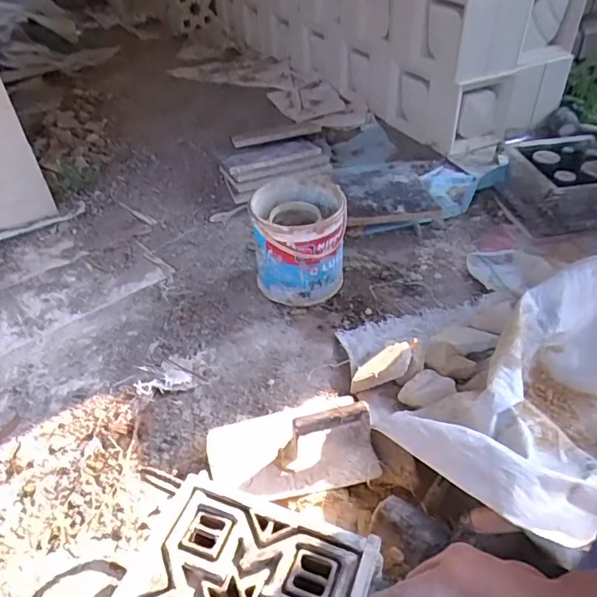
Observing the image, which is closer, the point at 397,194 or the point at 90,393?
the point at 90,393

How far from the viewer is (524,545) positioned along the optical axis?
60.9 centimetres

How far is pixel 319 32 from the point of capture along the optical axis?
1591mm

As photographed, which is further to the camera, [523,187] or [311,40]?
[311,40]

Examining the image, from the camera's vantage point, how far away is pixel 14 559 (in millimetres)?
644

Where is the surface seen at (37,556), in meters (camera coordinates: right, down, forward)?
(-0.339, 0.336, 0.647)

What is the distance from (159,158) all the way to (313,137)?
474 millimetres

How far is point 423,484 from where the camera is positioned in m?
0.668

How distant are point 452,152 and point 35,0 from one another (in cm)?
178.1

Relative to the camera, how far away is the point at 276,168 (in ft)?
4.183

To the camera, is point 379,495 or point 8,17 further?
point 8,17

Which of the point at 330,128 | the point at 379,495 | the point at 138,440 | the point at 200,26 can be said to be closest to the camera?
the point at 379,495

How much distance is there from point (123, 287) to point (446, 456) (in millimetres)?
751

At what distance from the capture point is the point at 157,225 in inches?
48.43

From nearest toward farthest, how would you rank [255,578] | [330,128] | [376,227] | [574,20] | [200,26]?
1. [255,578]
2. [376,227]
3. [330,128]
4. [574,20]
5. [200,26]

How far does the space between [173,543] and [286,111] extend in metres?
1.406

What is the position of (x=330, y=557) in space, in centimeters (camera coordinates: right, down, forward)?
(3.2, 26.1, 50.1)

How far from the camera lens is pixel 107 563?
63.2cm

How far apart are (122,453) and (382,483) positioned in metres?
0.384

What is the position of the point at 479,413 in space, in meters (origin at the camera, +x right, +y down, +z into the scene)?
(0.243, 0.154, 0.670)

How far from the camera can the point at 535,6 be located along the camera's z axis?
1.602 m

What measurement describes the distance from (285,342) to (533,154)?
787 millimetres

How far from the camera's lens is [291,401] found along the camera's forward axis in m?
0.813
